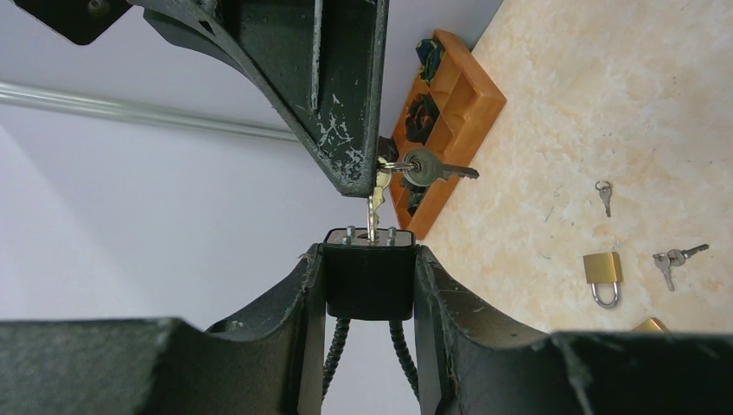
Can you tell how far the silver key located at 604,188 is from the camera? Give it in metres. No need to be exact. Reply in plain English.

Seen from the camera, the silver key located at 604,188 lies at a depth of 0.41 m.

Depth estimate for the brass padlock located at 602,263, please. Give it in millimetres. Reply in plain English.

From where the picture was taken, the brass padlock located at 602,263 is about 393 mm away.

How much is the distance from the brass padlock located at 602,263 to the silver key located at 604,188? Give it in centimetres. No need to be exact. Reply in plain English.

The vector from the brass padlock located at 602,263 to the silver key located at 604,188 has a length of 8 cm.

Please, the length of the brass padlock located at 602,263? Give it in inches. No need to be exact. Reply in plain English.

Along its longest axis, the brass padlock located at 602,263 measures 2 in.

